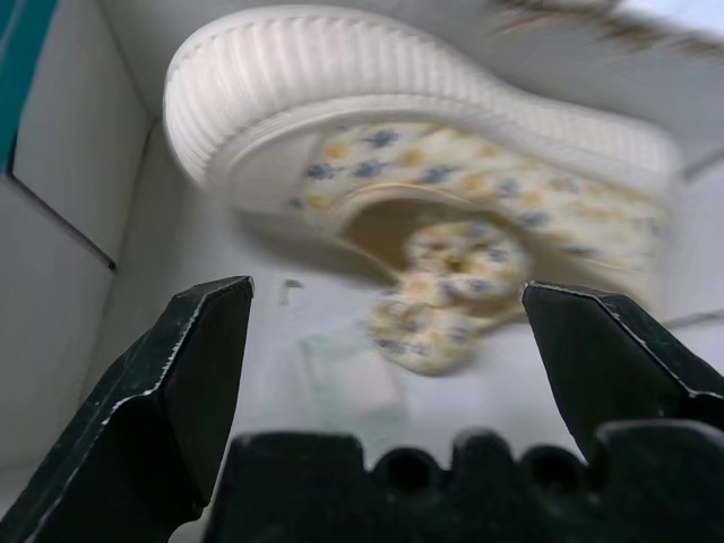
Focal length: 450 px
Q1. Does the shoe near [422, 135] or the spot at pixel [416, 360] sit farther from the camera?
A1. the spot at pixel [416, 360]

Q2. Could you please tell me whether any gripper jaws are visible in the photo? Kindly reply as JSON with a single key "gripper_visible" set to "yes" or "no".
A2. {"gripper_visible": "yes"}

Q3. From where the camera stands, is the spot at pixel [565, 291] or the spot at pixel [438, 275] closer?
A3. the spot at pixel [565, 291]

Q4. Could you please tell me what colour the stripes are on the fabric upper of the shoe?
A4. It has a floral pattern, not stripes.

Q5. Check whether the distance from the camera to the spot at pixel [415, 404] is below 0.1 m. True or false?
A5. false

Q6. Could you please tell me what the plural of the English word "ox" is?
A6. Oxen

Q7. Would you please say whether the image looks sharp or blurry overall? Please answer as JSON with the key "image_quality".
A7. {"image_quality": "blurry"}

